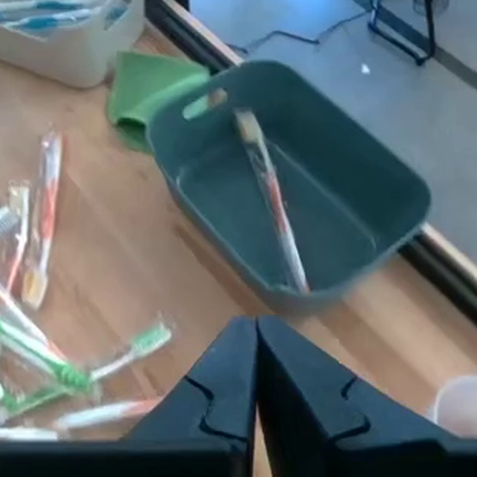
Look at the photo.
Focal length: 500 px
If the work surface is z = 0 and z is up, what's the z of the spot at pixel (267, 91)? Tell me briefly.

It's 56 mm up.

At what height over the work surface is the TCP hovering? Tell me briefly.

The tips are 265 mm up.

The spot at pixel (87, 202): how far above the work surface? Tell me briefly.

Its height is 0 mm.

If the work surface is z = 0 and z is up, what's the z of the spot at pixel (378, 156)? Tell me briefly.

It's 70 mm up.

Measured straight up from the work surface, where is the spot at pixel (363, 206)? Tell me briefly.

Its height is 21 mm.

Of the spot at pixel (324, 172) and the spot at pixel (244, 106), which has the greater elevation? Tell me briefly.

The spot at pixel (244, 106) is higher.

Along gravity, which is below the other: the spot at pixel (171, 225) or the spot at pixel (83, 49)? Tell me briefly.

It's the spot at pixel (171, 225).

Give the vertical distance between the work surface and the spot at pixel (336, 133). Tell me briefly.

Its height is 60 mm.

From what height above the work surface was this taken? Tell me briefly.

It's 368 mm up.

